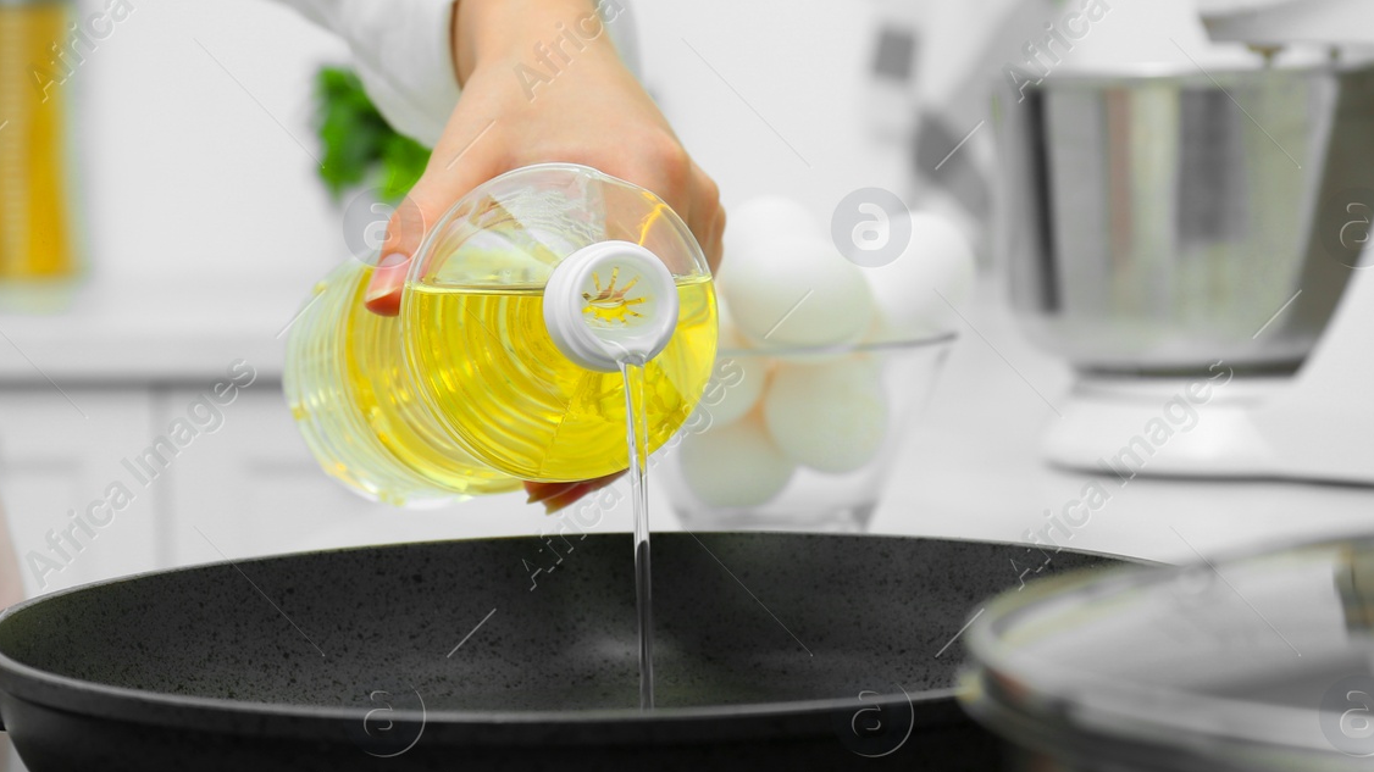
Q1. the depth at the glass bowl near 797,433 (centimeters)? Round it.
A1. 95cm

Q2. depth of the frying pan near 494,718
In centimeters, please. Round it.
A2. 54cm

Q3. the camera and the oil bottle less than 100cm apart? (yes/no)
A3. yes

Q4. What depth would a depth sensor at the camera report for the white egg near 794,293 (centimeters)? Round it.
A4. 94cm

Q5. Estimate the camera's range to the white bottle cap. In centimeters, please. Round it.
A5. 71cm

